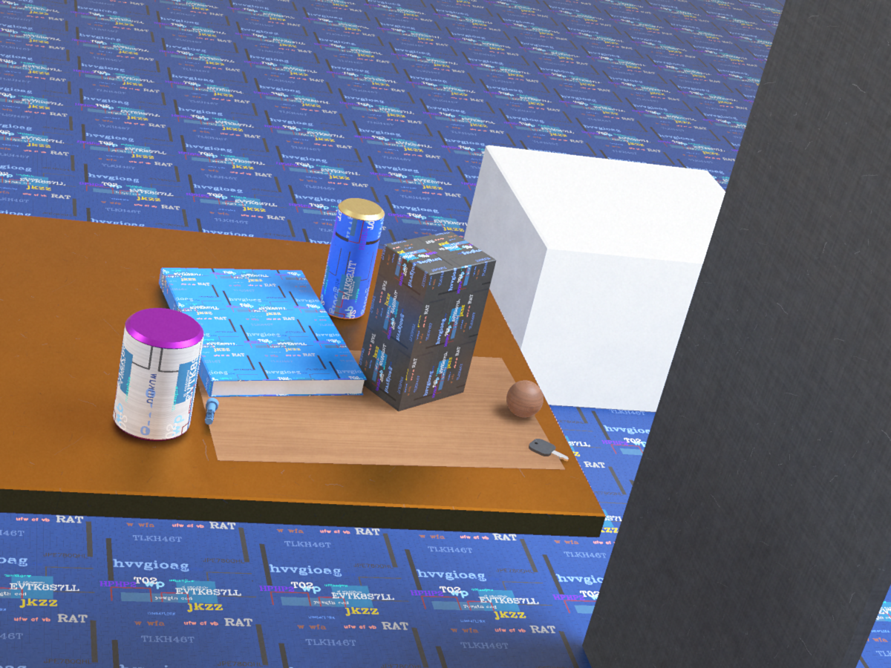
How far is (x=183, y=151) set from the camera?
3.83 m

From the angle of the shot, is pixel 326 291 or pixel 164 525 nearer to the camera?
pixel 326 291

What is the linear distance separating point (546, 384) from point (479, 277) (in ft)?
4.71

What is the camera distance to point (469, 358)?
1.71 meters

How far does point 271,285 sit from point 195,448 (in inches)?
13.29

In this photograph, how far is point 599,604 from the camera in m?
2.40

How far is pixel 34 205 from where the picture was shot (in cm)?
340.1

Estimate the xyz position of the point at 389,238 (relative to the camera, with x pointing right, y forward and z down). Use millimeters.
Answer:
(-128, 3633, -219)

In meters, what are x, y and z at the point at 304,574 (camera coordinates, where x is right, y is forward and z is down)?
(-0.218, 2.460, 0.374)

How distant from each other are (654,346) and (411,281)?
5.032 ft

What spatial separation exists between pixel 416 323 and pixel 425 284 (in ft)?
0.15

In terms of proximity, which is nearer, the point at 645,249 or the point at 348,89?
the point at 645,249

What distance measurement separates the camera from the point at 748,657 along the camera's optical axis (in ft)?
6.38

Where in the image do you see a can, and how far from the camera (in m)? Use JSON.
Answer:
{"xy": [351, 258], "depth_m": 1.783}

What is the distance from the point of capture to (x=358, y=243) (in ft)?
5.82

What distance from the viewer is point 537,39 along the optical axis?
5.29 m

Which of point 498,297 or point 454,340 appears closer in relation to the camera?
point 454,340

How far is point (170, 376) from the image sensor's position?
1.49 meters
